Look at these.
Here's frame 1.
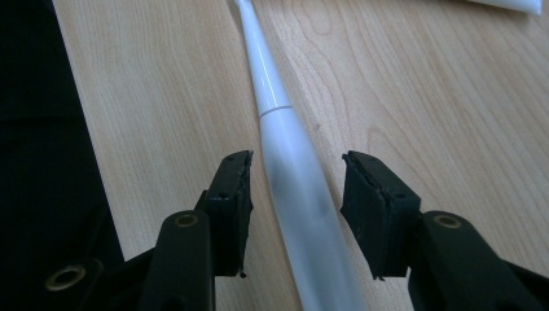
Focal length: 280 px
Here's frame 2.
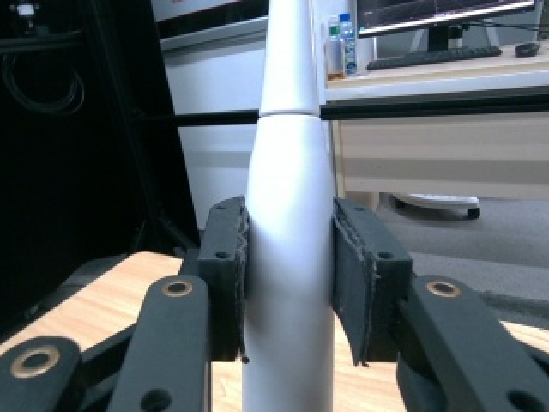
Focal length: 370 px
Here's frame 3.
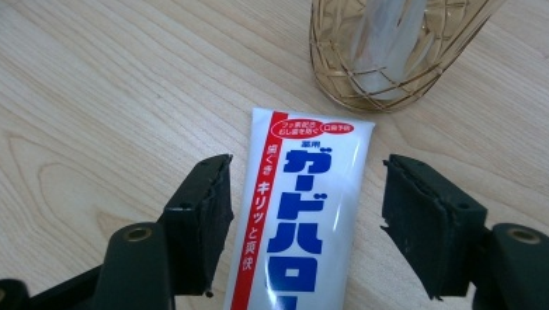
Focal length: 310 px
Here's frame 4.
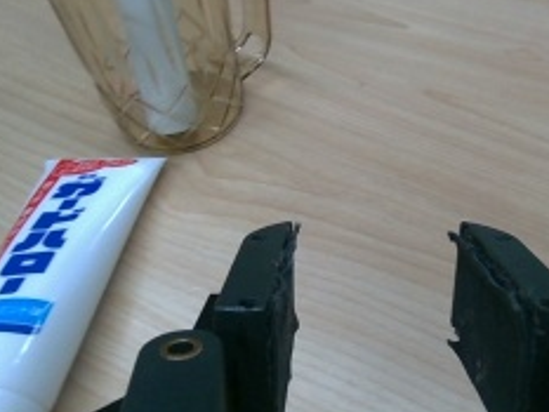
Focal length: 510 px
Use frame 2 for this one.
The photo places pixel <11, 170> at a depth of 118 centimeters.
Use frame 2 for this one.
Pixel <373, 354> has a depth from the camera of 8 centimeters.
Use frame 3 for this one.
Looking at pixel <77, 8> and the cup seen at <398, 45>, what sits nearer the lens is the cup seen at <398, 45>.
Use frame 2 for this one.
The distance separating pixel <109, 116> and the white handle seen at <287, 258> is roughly 153 centimeters.
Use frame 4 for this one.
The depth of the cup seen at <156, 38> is 23 centimeters.
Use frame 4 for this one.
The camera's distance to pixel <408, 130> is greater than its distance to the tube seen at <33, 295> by 7 centimeters.
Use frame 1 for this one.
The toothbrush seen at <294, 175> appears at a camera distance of 11 centimeters.
